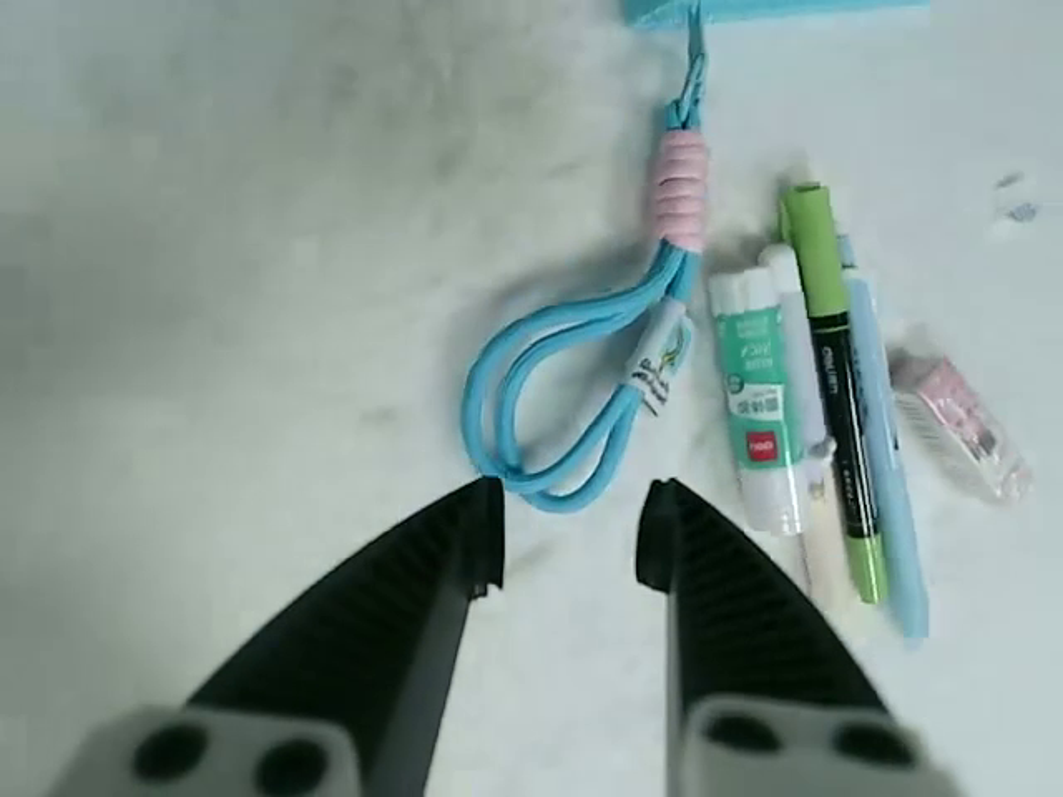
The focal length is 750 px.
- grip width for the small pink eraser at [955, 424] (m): 0.024
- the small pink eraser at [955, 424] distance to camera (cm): 25.9
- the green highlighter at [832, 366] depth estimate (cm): 23.9
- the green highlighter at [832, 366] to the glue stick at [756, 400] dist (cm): 3.3
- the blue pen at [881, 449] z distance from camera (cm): 24.7
